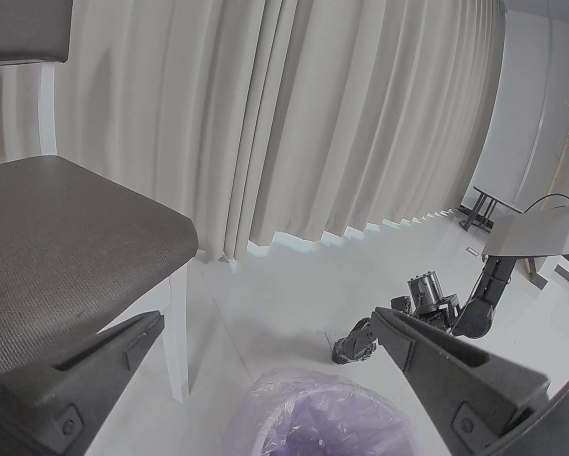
Q: How much is the distance from the spot at (92, 204) to the spot at (303, 112) in centimeters? Round it.
A: approx. 71 centimetres
Q: The spot at (451, 241) is how far from the camera in centimeters? Round it.
A: approx. 162 centimetres
Q: Guess how far the spot at (220, 184) is from the lens. Measure in centimeters. Round it.
A: approx. 64 centimetres
